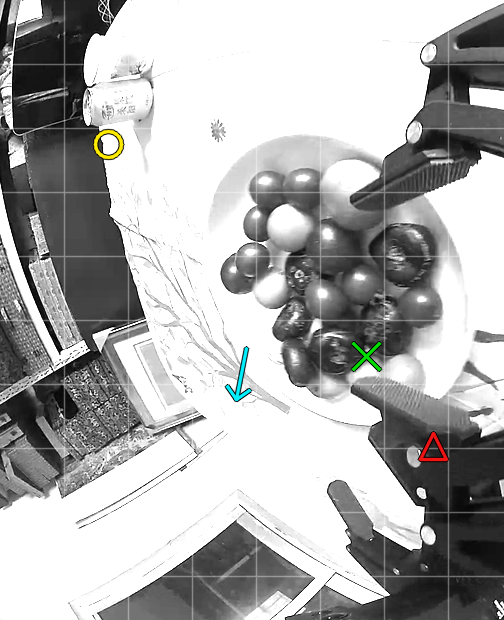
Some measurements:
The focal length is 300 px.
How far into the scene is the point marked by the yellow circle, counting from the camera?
45.8 cm

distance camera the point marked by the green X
21.8 cm

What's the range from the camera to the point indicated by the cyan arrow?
51.1 cm

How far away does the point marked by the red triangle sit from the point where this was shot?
6.4 cm

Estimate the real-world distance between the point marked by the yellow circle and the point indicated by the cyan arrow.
54.1 cm

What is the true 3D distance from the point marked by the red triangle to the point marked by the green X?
15.9 cm

